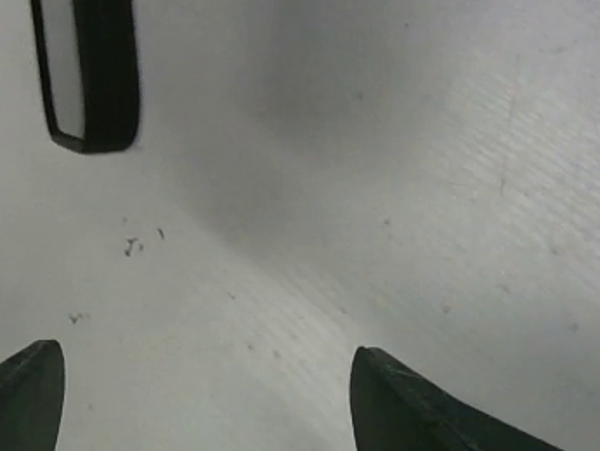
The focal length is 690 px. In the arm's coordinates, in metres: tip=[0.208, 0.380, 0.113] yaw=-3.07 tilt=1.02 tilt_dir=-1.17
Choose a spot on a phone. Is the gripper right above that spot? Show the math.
Phone: pixel (91, 32)
Going straight down, the gripper lands at: (353, 349)
Offset right in the picture ≈ -0.022 m
Offset up in the picture ≈ 0.073 m
Picture right, in the arm's axes = (cos(yaw), sin(yaw)) = (cos(-3.07), sin(-3.07)) = (-0.997, -0.072)
Picture up, in the arm's axes = (-sin(yaw), cos(yaw)) = (0.072, -0.997)
Move = offset right * picture right + offset up * picture up = -0.022 * (-0.997, -0.072) + 0.073 * (0.072, -0.997) = (0.027, -0.071) m
Target = tip + move = (0.208, 0.380) + (0.027, -0.071) = (0.235, 0.309) m
Length of the move = sqrt(0.027^2 + (-0.071)^2) = 0.076 m
Lined up (within 0.02 m)? 0.076 >= 0.02, so no
